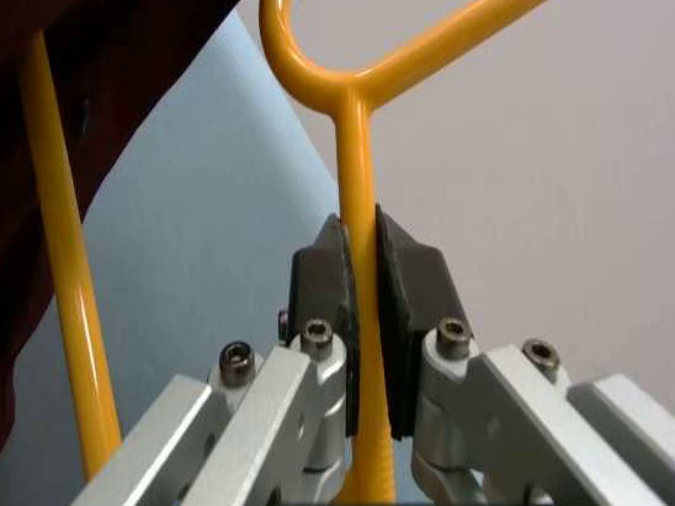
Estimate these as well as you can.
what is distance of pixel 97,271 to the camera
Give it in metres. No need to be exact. 0.47 metres
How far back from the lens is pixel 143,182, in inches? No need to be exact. 19 inches
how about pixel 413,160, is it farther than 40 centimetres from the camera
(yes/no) yes
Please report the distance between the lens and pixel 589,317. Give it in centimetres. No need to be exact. 59 centimetres
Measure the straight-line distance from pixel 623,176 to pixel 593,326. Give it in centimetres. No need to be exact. 17 centimetres
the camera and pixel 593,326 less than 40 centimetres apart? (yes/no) no
